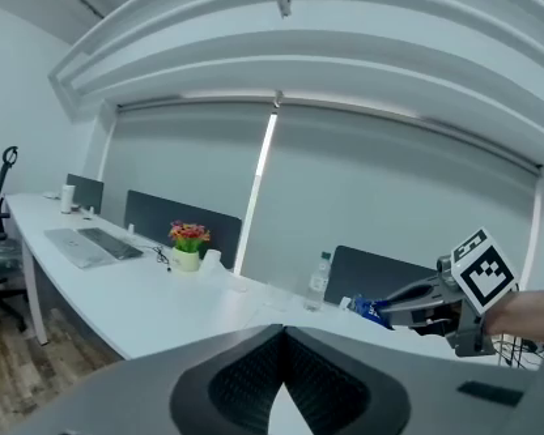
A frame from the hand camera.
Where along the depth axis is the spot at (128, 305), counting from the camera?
16.6 in
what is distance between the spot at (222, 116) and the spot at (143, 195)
28.3 in
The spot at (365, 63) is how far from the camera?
31.3 in
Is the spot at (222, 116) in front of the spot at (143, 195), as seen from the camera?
nope
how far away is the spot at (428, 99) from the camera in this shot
29.9 in
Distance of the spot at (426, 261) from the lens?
33.2 in
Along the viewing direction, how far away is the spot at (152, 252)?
33.0 in
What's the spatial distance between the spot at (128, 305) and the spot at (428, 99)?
57.6 in
